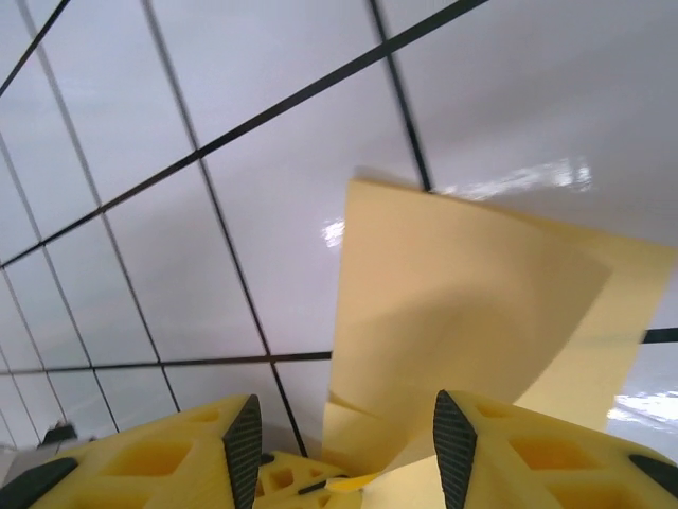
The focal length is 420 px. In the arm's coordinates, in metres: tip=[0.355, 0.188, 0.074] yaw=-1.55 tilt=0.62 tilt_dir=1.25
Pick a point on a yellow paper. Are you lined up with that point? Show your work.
Yellow paper: pixel (462, 297)
Going straight down, the gripper lands at: (448, 317)
Gap right in the image ~ 0.005 m
Gap up in the image ~ 0.008 m
Image right, in the arm's axes = (cos(yaw), sin(yaw)) = (cos(-1.55), sin(-1.55)) = (0.021, -1.000)
Image up, in the arm's axes = (-sin(yaw), cos(yaw)) = (1.000, 0.021)
Move = gap right * image right + gap up * image up = 0.005 * (0.021, -1.000) + 0.008 * (1.000, 0.021) = (0.008, -0.005) m
Goal = tip + move = (0.355, 0.188) + (0.008, -0.005) = (0.363, 0.183) m
Length of the move = sqrt(0.008**2 + (-0.005)**2) = 0.009 m
Lined up (within 0.02 m)? 0.009 < 0.02, so yes
